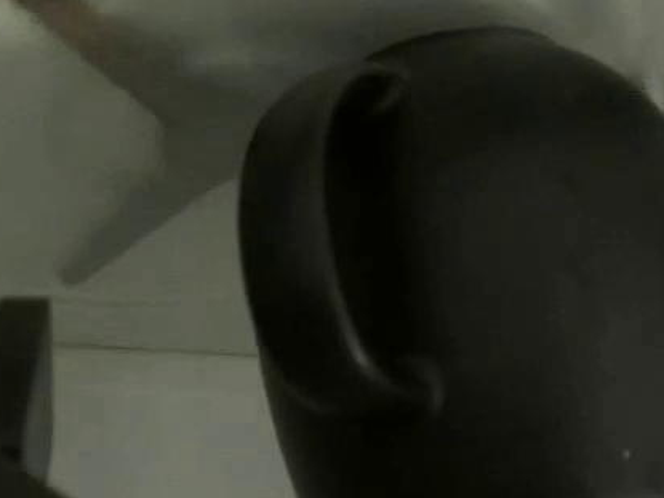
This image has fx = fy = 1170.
What's the extra depth of the surface at 248,495 beyond the black cup near 512,269? Tell me briefly.

About 250 mm further away.

the depth at the surface at 594,441? Tell me briefly.

Roughly 221 mm from the viewpoint.

Need to know how much deeper the surface at 212,457 is than the surface at 287,10. Tell me briefly.

Something like 222 mm.

